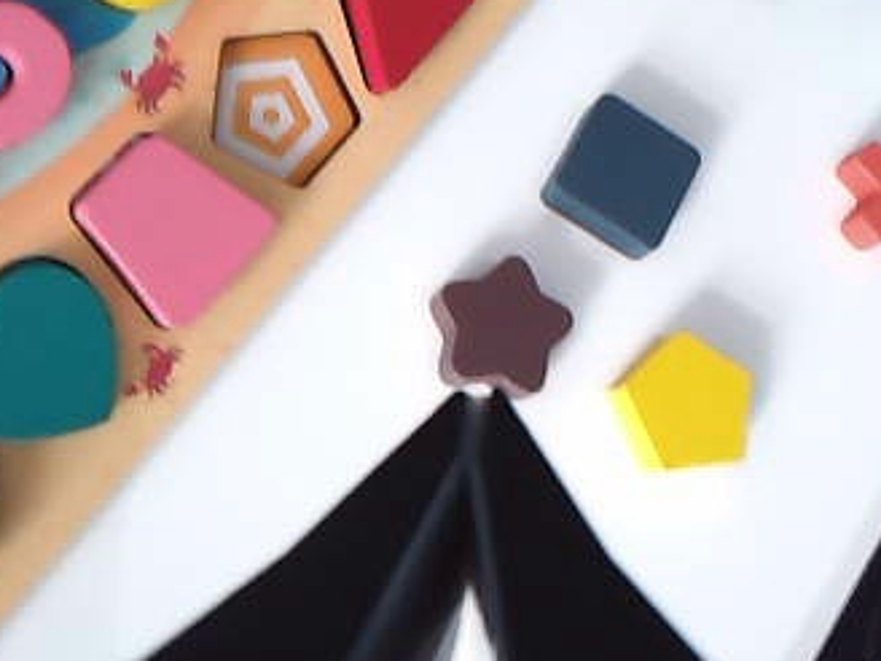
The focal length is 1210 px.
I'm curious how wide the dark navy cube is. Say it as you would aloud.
Three centimetres.
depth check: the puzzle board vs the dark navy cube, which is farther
The dark navy cube.
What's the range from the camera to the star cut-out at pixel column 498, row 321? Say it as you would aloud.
Twenty-nine centimetres.
